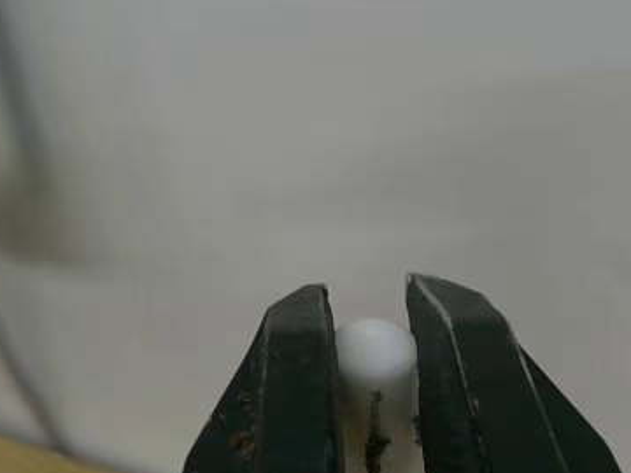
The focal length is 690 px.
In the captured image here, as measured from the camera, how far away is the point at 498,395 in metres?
0.070

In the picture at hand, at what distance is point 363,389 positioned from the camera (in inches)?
3.35

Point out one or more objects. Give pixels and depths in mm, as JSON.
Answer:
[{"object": "small cap", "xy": [379, 361], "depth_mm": 85}]

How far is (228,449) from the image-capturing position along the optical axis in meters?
0.068

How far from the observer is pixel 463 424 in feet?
0.225

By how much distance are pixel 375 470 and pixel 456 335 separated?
23mm

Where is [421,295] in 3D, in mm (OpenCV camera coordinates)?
(14, 8, 93)

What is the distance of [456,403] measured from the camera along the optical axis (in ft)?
0.234

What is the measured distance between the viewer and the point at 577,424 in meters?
0.071

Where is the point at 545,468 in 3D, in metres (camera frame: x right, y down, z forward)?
(0.021, 0.022, 0.063)

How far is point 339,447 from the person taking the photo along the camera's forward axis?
6.6cm

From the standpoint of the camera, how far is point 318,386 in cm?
7.3
